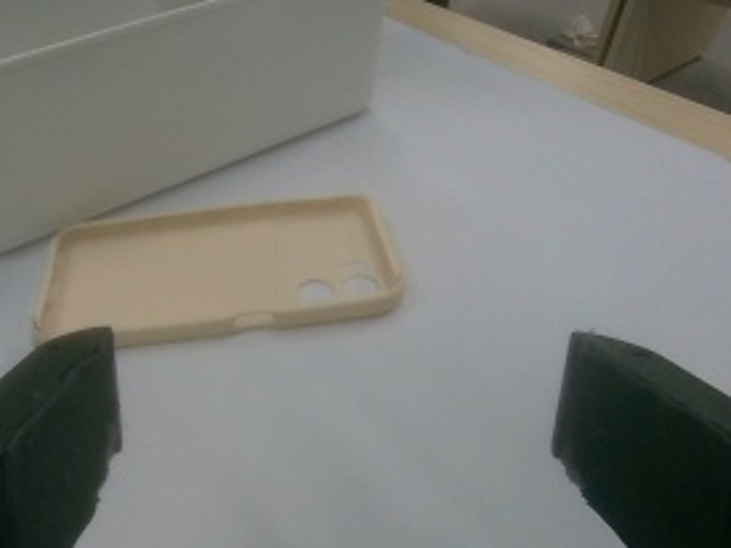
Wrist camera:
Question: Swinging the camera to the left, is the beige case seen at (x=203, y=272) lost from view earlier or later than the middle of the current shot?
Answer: later

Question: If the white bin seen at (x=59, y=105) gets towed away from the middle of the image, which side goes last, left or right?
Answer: right

